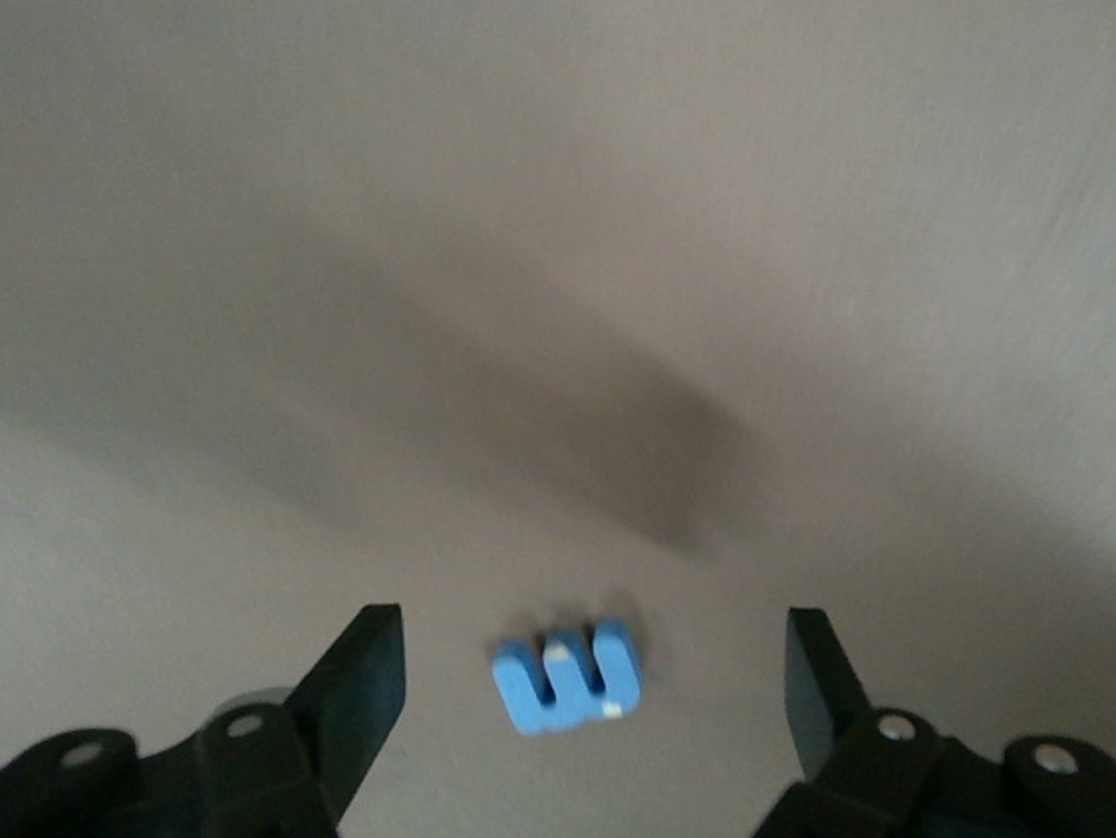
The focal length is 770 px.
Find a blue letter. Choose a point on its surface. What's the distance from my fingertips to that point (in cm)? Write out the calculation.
Where the fingertips would meet: pixel (593, 660), depth ≈ 16.4 cm
Blue letter: pixel (566, 674), depth ≈ 19.6 cm
Ahead = object depth - fingertip depth = 19.6 - 16.4 = 3.2 cm
Right of the fingertips ≈ -0.9 cm
Down from the fingertips ≈ 1.5 cm
Straight-line distance = sqrt(ahead^2 + right^2 + down^2) = sqrt(3.2^2 + (-0.9)^2 + 1.5^2) = 3.6 cm
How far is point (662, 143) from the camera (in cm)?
16.4
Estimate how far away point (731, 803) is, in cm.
21.5
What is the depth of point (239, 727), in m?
0.107
